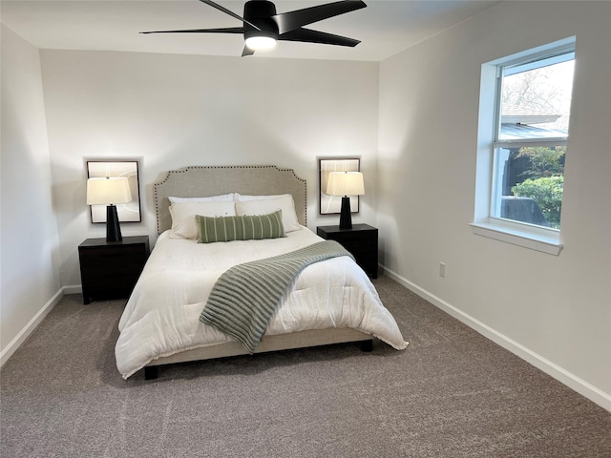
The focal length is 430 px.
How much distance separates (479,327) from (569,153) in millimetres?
1514

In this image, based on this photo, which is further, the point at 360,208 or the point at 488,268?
the point at 360,208

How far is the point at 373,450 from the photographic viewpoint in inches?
82.7

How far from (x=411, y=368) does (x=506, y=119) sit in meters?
2.00

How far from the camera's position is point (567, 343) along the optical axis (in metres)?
2.66

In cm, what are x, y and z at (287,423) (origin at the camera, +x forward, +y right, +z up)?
(231, -9, -104)

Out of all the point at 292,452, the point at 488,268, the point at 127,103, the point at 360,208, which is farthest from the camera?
the point at 360,208

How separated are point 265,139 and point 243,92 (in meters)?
0.56

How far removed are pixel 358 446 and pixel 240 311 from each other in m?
1.09

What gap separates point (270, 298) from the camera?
282cm

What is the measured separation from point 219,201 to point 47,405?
95.4 inches

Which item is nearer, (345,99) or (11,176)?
(11,176)

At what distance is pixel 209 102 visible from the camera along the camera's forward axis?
4637 millimetres

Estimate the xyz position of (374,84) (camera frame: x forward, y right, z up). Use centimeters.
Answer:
(505, 81, 168)

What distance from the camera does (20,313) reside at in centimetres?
340

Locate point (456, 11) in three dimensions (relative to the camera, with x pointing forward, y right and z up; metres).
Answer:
(3.25, 1.14, 1.63)

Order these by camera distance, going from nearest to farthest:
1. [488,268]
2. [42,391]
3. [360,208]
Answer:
[42,391] < [488,268] < [360,208]

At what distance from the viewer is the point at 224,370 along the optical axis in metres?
2.88

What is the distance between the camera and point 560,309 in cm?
270

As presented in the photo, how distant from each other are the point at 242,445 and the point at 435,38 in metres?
3.58

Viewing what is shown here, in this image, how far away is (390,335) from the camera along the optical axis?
3074 millimetres

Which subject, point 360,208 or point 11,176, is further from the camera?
point 360,208

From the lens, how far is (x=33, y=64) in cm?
402
